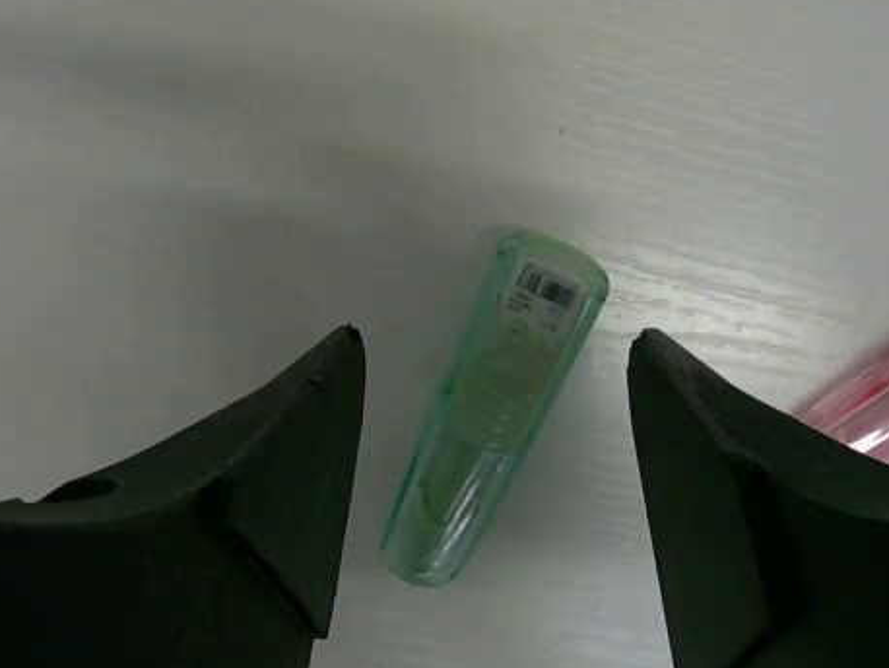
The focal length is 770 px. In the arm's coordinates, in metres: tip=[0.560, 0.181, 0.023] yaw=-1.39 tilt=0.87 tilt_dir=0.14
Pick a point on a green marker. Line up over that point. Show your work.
Green marker: at (542, 296)
Going straight down, the gripper lands at: (493, 331)
Error right in the picture: about 0.011 m
Error up in the picture: about 0.008 m
Picture right, in the arm's axes = (cos(yaw), sin(yaw)) = (cos(-1.39), sin(-1.39)) = (0.180, -0.984)
Picture up, in the arm's axes = (-sin(yaw), cos(yaw)) = (0.984, 0.180)
Move = error right * picture right + error up * picture up = 0.011 * (0.180, -0.984) + 0.008 * (0.984, 0.180) = (0.010, -0.009) m
New position = tip + move = (0.560, 0.181) + (0.010, -0.009) = (0.570, 0.172) m
Distance to move = sqrt(0.010^2 + (-0.009)^2) = 0.013 m
Lined up to begin with (within 0.02 m)? 0.013 < 0.02, so yes
